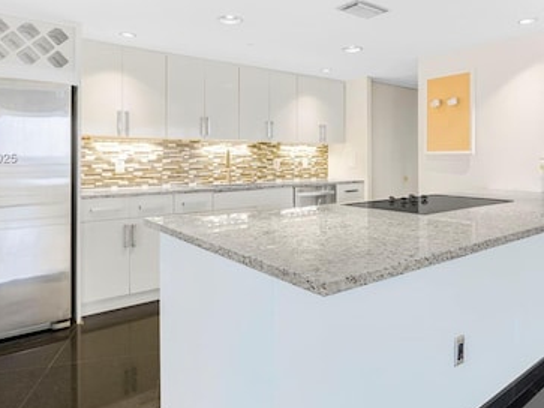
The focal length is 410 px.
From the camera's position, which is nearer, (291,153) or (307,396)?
(307,396)

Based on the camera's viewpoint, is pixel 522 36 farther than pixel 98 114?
No

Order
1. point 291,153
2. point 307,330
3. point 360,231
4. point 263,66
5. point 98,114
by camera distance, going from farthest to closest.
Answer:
point 291,153, point 263,66, point 98,114, point 360,231, point 307,330

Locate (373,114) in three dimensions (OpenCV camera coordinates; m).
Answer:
(1.39, -1.22, 5.31)

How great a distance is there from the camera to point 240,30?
3249 mm

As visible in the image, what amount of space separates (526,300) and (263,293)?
5.32 ft

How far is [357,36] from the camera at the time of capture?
3.35 m

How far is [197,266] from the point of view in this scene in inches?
64.9

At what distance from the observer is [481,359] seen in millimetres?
1872

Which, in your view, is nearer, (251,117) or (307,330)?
(307,330)

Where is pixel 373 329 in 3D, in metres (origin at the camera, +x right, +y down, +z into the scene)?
(0.36, 0.42, 1.42)

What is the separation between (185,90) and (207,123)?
40 cm

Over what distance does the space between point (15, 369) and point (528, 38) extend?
437 centimetres

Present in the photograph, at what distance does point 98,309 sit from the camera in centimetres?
359

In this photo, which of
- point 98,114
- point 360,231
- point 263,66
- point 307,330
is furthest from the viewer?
point 263,66

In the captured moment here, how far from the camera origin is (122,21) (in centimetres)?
310

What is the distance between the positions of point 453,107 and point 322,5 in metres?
1.83

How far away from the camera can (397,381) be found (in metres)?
1.52

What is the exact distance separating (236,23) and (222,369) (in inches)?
99.0

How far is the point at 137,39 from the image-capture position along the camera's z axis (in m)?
3.57

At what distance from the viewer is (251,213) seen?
83.6 inches

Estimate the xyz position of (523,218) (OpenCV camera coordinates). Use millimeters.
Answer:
(1225, 64, 1901)

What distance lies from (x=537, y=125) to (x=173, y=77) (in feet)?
11.0
